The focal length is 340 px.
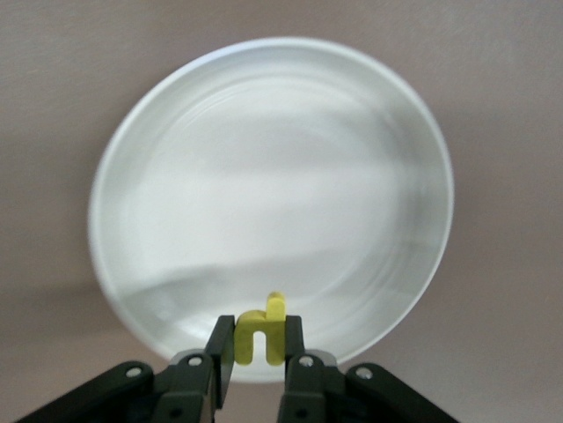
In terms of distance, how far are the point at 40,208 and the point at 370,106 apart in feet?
0.612

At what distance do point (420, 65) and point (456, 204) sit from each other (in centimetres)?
9.4

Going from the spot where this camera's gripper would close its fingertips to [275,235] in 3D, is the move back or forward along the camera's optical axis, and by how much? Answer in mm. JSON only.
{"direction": "forward", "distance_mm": 43}

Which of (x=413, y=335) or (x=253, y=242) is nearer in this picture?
(x=253, y=242)

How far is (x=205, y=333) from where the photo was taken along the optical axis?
0.699 feet

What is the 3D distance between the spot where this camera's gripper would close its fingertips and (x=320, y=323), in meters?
0.079

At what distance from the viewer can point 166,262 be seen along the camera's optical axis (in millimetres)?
196

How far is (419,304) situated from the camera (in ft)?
0.826

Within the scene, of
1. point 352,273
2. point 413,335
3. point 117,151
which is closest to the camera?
point 117,151

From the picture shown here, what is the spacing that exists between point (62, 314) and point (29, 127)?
0.360ft

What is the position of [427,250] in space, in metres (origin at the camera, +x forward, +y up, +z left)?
(0.213, -0.024, -0.091)

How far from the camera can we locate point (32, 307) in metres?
0.199

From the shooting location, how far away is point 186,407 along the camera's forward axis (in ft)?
0.293

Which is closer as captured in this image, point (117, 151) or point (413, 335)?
point (117, 151)

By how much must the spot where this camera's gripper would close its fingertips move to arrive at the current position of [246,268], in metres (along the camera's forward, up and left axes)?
(0.047, 0.026, 0.012)

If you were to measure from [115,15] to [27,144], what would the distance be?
3.07 inches

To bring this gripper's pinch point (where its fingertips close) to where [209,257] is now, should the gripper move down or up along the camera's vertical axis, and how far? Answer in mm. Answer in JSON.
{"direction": "up", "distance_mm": 33}

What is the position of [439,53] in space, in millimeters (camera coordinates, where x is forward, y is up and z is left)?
(195, 92, -90)

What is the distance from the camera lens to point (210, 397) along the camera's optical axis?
109mm

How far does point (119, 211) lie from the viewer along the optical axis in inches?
6.81

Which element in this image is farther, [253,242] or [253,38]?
[253,242]

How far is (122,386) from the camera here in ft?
0.338

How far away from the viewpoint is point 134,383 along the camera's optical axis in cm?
10.4

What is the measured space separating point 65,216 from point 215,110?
0.332 ft

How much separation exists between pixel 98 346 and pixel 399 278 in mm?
199

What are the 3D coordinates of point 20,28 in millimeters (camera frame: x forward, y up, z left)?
(155, 84, 120)

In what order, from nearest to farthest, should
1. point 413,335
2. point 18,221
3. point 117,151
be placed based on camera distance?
point 117,151 → point 18,221 → point 413,335
